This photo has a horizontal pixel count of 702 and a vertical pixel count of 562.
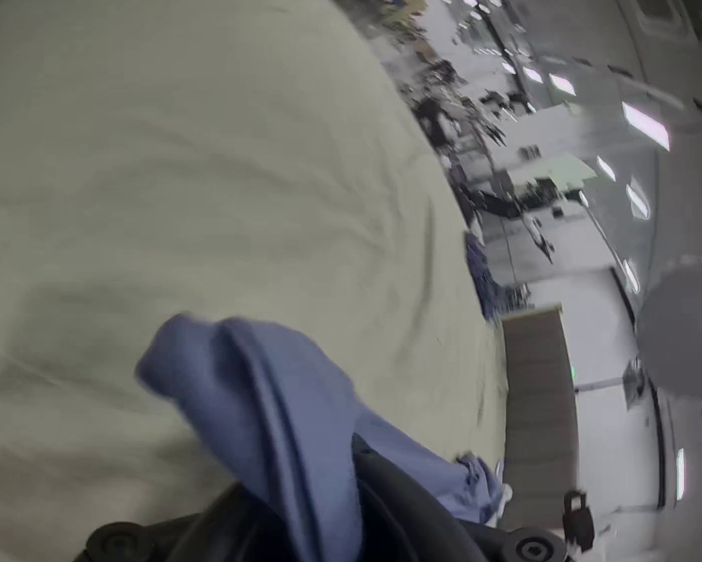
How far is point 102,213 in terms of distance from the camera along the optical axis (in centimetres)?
10.6

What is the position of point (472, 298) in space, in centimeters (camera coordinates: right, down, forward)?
(36.7, 4.5, 80.8)

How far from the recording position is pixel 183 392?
59mm

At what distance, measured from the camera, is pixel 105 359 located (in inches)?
3.72

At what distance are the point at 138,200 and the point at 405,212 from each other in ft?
1.322

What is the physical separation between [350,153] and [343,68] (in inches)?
10.51

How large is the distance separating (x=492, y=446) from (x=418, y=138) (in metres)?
0.988

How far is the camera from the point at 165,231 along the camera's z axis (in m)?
0.136

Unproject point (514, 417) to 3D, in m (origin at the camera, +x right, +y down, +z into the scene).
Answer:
(0.759, 0.594, 1.049)

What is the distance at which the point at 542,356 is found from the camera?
1.159m

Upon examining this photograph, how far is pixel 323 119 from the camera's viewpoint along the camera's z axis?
321 millimetres

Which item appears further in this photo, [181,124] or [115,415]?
[181,124]

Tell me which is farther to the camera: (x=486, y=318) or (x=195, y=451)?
(x=486, y=318)

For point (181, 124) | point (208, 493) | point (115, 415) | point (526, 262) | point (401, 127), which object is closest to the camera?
point (115, 415)

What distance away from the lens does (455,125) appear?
12.439ft

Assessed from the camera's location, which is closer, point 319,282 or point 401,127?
point 319,282

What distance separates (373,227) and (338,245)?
9.0cm

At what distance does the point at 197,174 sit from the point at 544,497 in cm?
139.2

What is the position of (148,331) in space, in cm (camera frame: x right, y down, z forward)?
(-10.2, 2.3, 11.7)

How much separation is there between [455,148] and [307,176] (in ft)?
14.848

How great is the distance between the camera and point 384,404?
0.274 m

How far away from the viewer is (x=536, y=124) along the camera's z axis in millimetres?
4475

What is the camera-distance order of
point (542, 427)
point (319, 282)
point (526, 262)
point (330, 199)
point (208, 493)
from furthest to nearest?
point (526, 262) → point (542, 427) → point (330, 199) → point (319, 282) → point (208, 493)
